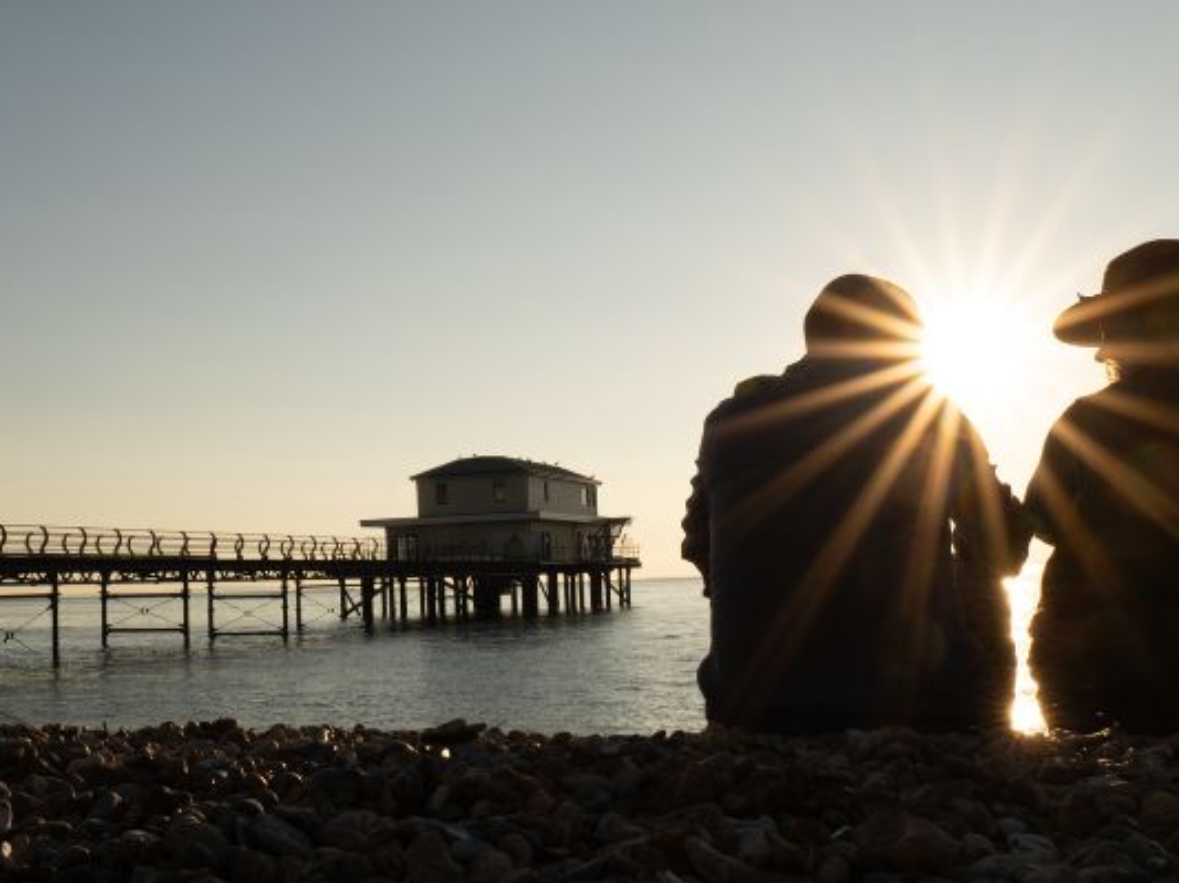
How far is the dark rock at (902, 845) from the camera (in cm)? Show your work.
Edge pixels: (852, 838), (962, 844)
Actual size ≈ 21.8 cm
Apparent size = √((962 − 852)² + (844 − 838)²) = 110 px
Focal length ≈ 1560 px
Depth = focal length × actual size / apparent size = 1560 × 21.8 / 110 = 309.2 cm
